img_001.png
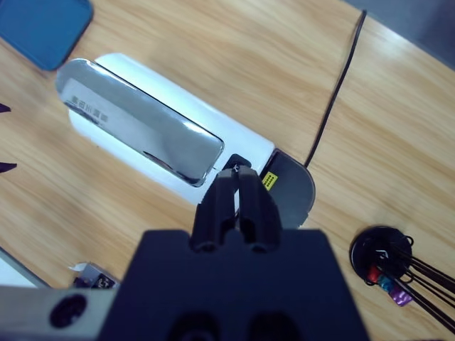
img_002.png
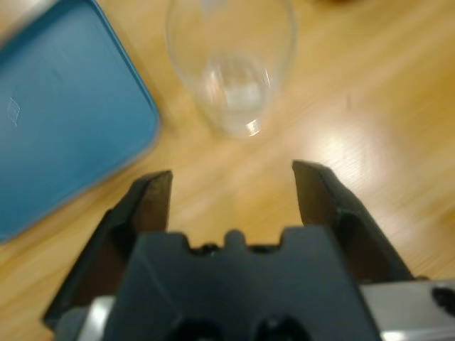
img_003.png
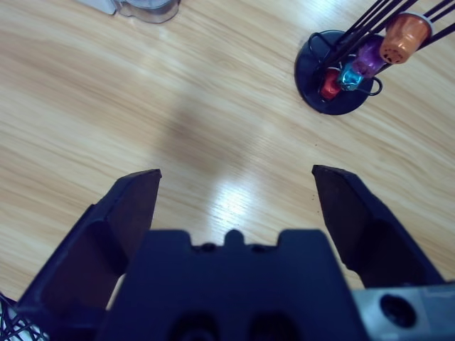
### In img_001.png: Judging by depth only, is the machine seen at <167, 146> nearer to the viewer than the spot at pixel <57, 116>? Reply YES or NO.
YES

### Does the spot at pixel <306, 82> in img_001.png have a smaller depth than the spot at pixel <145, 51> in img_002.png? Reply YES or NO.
NO

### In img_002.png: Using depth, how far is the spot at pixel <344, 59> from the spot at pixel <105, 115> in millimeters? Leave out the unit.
228

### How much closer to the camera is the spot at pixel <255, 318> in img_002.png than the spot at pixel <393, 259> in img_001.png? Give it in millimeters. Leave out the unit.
337

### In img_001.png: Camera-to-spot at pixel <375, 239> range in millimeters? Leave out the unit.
387

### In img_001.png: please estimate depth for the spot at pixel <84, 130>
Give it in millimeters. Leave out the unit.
211

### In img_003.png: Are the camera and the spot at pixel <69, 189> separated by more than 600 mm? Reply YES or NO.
NO

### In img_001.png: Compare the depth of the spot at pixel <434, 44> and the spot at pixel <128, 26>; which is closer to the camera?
spot at pixel <128, 26>

